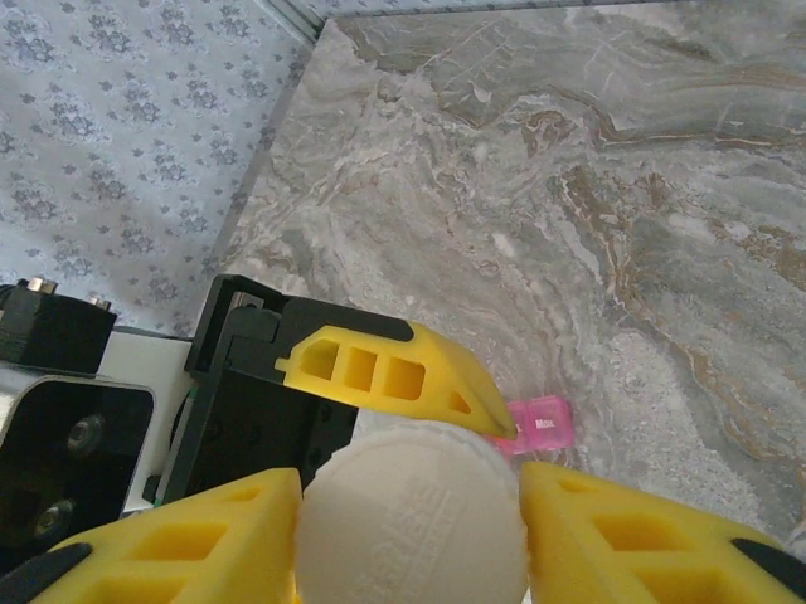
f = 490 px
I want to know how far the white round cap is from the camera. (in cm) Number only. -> 8
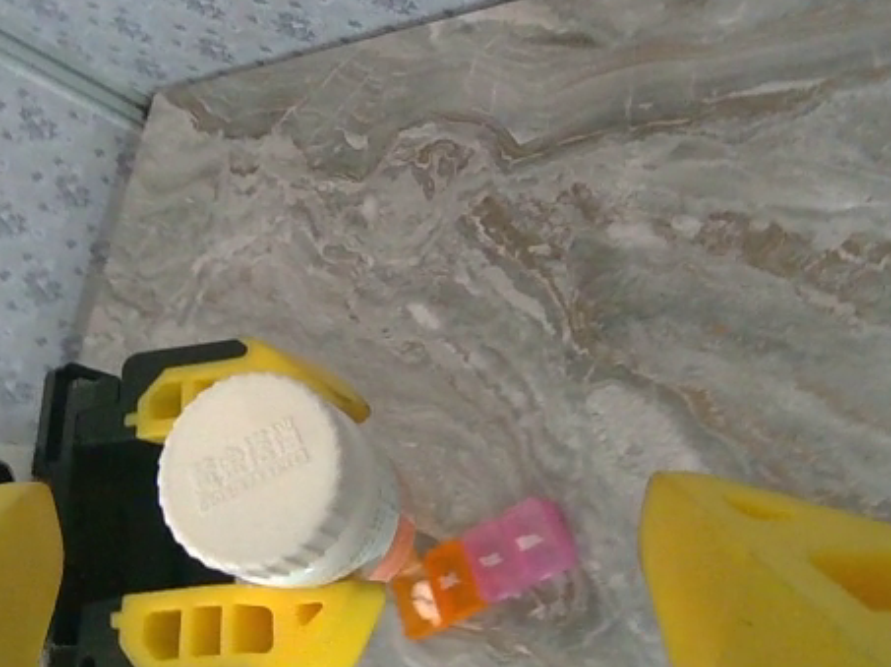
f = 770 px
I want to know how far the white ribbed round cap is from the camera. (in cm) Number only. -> 15
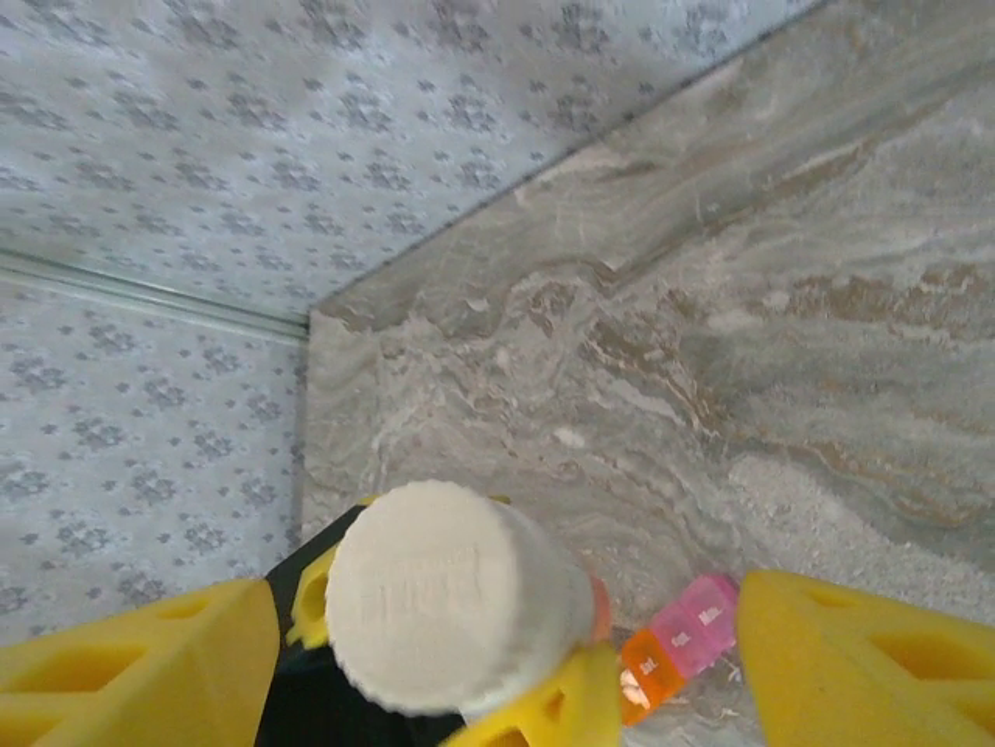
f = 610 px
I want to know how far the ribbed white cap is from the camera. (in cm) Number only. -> 11
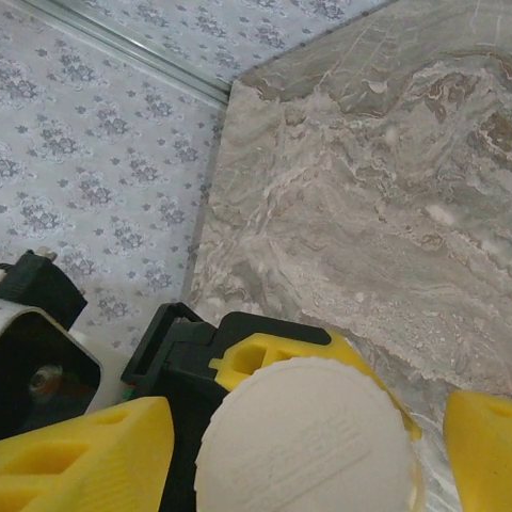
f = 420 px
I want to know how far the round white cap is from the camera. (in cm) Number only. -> 8
